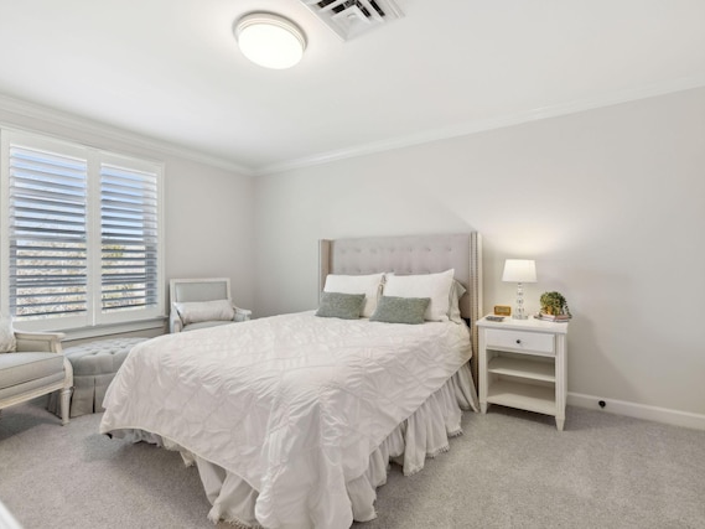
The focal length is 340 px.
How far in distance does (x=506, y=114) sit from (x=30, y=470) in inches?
163

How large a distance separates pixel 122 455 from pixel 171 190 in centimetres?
283

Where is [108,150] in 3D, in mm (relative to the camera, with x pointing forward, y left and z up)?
(3498, 2391, 1121)

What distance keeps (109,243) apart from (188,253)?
815 millimetres

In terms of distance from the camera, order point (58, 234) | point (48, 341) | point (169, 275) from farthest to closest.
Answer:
point (169, 275) → point (58, 234) → point (48, 341)

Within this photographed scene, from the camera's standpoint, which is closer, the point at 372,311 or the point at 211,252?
the point at 372,311

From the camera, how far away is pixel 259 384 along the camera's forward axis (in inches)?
60.0

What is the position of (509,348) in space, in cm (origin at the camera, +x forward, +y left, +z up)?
(250, -118, -63)

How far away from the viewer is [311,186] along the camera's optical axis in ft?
14.2

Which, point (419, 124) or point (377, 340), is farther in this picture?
point (419, 124)

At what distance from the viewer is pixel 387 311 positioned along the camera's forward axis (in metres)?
2.80

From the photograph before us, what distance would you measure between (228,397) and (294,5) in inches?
78.3

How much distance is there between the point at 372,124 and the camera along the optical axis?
327 centimetres

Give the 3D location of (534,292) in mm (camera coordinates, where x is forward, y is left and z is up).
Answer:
(2879, -1580, -247)

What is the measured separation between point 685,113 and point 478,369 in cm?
238

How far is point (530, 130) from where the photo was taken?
9.51 ft

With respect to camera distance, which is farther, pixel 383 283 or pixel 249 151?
pixel 249 151

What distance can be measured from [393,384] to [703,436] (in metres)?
2.18

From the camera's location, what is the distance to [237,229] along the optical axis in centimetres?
471

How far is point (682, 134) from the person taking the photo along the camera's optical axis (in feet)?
7.64

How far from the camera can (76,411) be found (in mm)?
2721

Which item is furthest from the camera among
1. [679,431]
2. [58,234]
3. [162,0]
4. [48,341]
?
[58,234]

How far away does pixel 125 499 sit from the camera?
1.75 m
